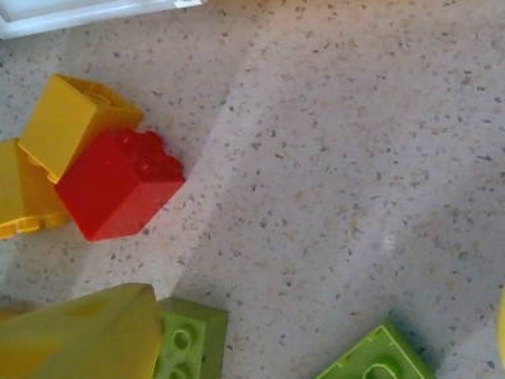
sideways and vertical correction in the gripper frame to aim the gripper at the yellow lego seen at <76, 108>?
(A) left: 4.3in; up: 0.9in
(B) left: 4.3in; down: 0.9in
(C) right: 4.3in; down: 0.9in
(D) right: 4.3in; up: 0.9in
(B)

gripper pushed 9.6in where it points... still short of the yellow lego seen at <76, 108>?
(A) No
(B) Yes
(A)

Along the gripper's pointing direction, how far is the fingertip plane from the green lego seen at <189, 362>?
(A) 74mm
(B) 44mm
(A)

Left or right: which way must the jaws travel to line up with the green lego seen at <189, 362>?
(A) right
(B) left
(B)

